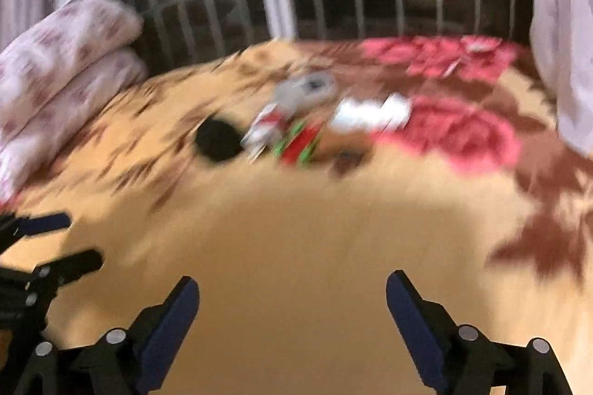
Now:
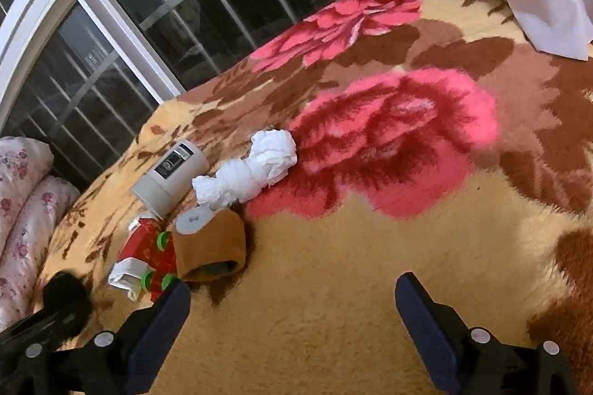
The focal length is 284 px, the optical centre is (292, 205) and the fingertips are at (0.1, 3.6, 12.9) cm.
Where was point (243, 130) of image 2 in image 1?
[358, 90]
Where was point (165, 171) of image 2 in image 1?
[306, 90]
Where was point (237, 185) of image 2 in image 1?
[370, 120]
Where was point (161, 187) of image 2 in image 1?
[302, 98]
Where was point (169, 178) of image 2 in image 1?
[308, 95]
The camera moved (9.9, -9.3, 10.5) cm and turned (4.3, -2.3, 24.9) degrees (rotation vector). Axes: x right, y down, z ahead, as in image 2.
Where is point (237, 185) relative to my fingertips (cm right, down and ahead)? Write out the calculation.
Match in image 1: (370, 120)
Lens distortion: small
Without the rotation = (370, 120) rotated by (-4.3, 2.3, -24.9) degrees = (342, 115)
Parallax in x = 342 - 237 = 105 px
Pixels from centre = 342 - 292 = 50 px
Depth = (focal length × move right - pixels from centre × move ahead) / parallax = (284 × 9.9 - 50 × 10.5) / 105 = (2811.6 - 525) / 105 = 2286.6 / 105 = 21.8 cm
Right of the camera = (x - centre x) × depth / focal length = (237 - 292) × 21.8 / 284 = -4.2 cm
Down from the camera = (y - centre y) × depth / focal length = (185 - 205) × 21.8 / 284 = -1.5 cm
Offset = (right, down, depth) - fingertips = (-4.2, -1.5, 21.8) - (0.1, 3.6, 12.9) = (-4.3, -5.1, 8.9) cm
Would closing now pinch that exact spot? no
